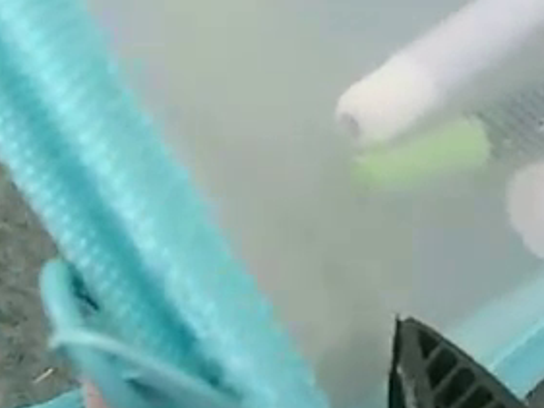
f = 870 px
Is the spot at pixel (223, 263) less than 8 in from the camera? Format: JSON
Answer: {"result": true}
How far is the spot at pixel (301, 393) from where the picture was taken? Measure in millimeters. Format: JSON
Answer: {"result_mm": 109}
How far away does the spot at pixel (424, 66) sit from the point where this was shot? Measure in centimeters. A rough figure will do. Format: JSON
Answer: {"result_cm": 18}
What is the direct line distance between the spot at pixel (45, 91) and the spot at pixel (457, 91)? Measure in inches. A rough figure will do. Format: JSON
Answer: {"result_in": 4}
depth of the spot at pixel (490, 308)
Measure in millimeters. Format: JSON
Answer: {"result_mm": 179}
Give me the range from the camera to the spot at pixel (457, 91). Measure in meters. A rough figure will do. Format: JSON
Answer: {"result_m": 0.18}
